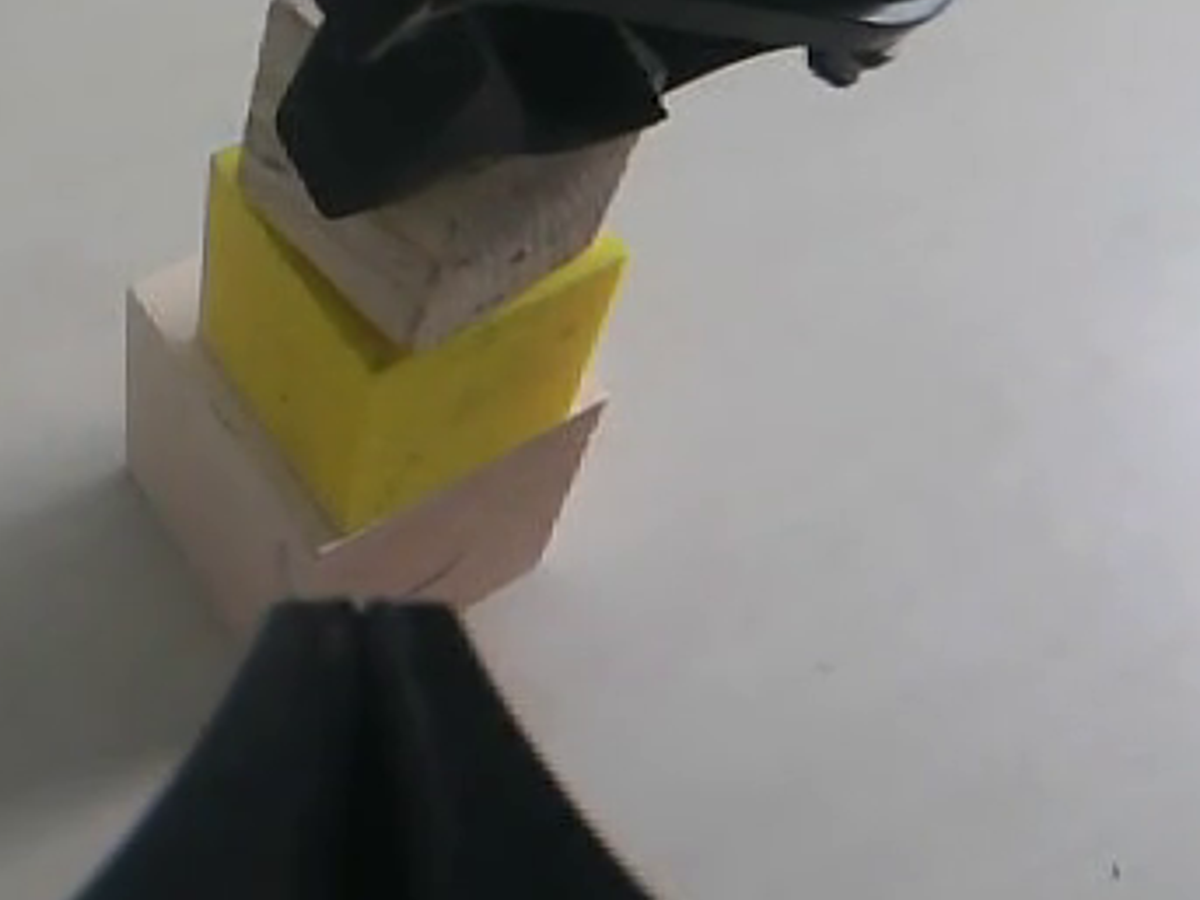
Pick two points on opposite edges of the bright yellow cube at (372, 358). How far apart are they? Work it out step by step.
True span ≈ 8.0 cm
Edges: (206, 319), (570, 405)
Span in the image = sqrt((570 - 206)^2 + (405 - 319)^2) = 374 px
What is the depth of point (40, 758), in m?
0.402
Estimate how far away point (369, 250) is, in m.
0.298
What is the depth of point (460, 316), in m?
0.313
